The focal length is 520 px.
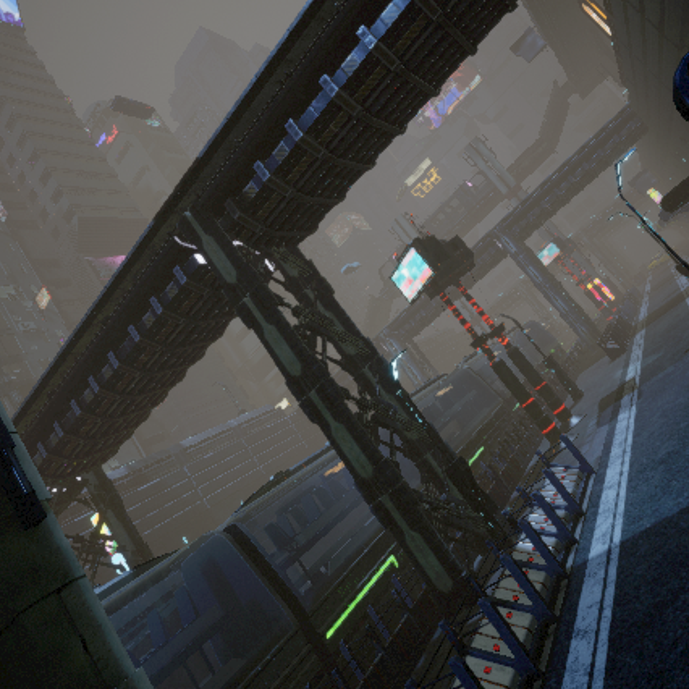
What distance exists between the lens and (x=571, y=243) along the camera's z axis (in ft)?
162

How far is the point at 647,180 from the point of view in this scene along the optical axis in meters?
52.5

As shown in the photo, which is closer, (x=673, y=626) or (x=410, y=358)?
(x=673, y=626)

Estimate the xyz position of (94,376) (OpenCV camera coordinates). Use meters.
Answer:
(-7.71, 0.86, 17.60)

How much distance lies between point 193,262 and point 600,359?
26.6m

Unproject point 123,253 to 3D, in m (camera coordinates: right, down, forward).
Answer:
(-27.00, -11.74, 67.42)

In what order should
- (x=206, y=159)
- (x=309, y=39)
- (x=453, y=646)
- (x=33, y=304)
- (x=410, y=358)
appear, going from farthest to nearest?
(x=33, y=304)
(x=410, y=358)
(x=206, y=159)
(x=309, y=39)
(x=453, y=646)

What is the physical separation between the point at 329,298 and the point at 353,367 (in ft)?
7.14

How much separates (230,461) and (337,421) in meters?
33.8

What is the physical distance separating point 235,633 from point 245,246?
9.89 m

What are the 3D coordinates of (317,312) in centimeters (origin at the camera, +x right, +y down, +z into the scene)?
(-67, -93, 1449)

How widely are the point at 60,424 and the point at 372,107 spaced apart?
583 inches

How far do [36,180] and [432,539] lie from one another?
69571 millimetres

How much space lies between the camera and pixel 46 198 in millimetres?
64427

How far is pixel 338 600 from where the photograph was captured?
13.1 m

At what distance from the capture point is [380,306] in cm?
7530

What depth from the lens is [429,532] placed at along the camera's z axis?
12063mm

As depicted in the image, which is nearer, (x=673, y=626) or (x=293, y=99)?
(x=673, y=626)

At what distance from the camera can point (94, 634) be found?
596 centimetres

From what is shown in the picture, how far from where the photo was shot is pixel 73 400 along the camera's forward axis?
59.9 ft

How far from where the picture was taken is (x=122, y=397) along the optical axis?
58.5ft

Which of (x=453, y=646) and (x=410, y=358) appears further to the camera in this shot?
(x=410, y=358)

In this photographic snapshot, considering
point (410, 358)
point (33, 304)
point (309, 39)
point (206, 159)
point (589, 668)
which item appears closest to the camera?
point (589, 668)
